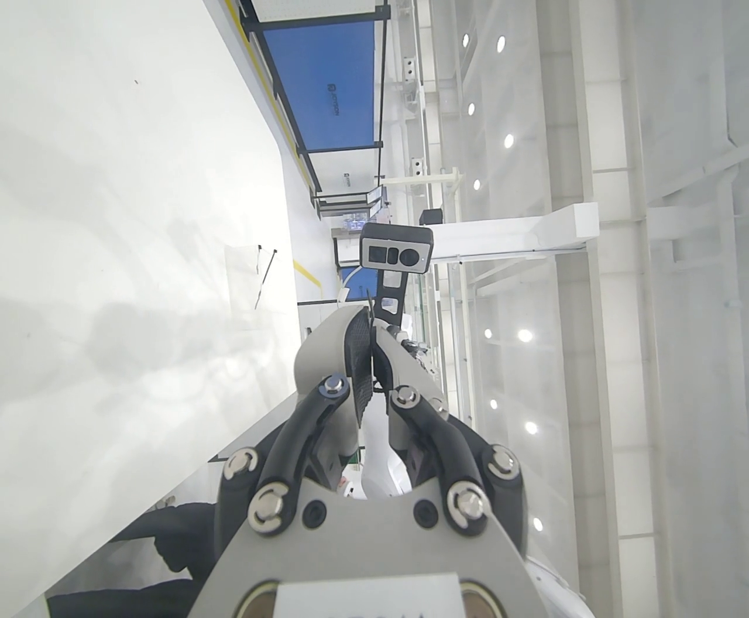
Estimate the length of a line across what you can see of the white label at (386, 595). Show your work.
Real size ~ 3.4 cm
Endpoints: (277, 595), (460, 595)
Apparent size = 460 - 277 = 183 px
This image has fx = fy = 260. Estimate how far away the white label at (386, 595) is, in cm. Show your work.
Distance from the camera = focal length * real size / apparent size = 260 * 3.4 / 183 = 4.8 cm
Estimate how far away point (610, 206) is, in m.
2.505
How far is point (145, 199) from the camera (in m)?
0.231
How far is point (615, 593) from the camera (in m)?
2.415
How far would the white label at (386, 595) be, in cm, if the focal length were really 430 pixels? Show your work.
Distance from the camera = focal length * real size / apparent size = 430 * 3.4 / 183 = 8.0 cm
